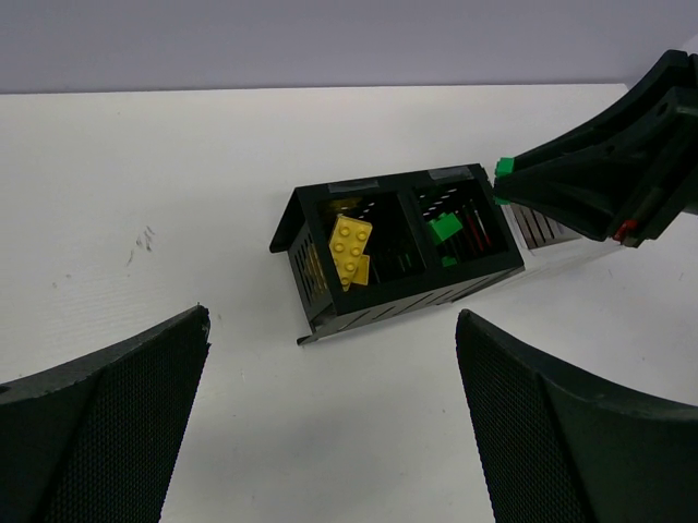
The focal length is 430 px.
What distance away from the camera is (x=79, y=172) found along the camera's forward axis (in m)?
0.41

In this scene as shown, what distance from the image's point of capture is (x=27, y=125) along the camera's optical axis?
40.9cm

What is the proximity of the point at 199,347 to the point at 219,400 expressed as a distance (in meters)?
0.27

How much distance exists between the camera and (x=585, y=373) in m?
0.09

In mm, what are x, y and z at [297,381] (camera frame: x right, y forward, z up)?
(-49, 412, -114)

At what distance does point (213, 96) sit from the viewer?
0.49 m

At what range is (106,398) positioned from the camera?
87 millimetres

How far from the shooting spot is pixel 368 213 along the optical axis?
39.2cm

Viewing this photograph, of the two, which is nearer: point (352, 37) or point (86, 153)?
point (86, 153)

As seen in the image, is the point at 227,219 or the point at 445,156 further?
the point at 445,156

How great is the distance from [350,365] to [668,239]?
0.58 metres

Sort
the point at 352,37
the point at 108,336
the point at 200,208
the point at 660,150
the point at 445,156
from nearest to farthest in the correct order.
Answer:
the point at 660,150
the point at 108,336
the point at 200,208
the point at 352,37
the point at 445,156

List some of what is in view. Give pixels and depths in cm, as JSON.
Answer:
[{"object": "yellow lego", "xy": [350, 250], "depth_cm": 38.2}]

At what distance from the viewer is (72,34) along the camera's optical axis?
0.38 m

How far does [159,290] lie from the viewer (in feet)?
1.31

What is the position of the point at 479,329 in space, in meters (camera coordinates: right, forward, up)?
(0.038, 0.123, -0.019)

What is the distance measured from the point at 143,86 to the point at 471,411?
1.587 feet

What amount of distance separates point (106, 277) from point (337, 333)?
0.740ft
